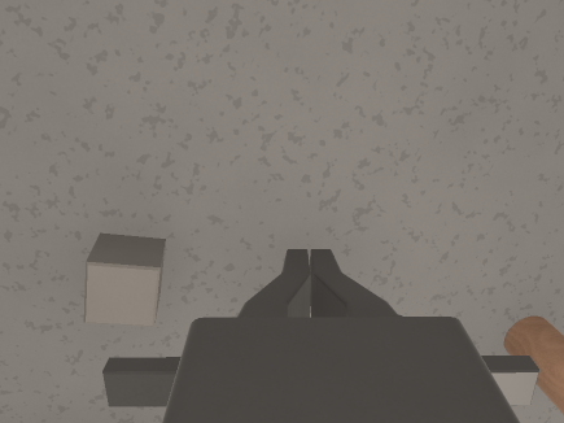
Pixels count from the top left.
Query: Work out how far the block at 123,279 is from the camera's viewpoint.
Result: about 0.146 m
Query: How much distance separates the camera from the point at 495,284?
Result: about 0.197 m
Query: The point at 359,170 — depth?
Result: about 0.168 m
Query: what is distance of the point at 534,118 to the camera
Result: about 0.170 m
Query: Could you estimate how far the point at 524,69 is from the camera?
Result: about 0.162 m
